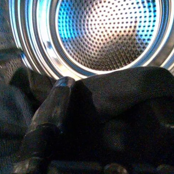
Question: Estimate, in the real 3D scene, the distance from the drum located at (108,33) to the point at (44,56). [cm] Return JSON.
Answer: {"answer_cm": 24.0}

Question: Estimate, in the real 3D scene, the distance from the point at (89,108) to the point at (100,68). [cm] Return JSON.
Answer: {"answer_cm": 43.2}

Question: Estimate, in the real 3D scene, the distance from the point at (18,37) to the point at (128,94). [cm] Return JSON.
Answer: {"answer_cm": 51.6}

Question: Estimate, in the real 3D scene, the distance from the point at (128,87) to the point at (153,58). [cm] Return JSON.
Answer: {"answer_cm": 40.2}

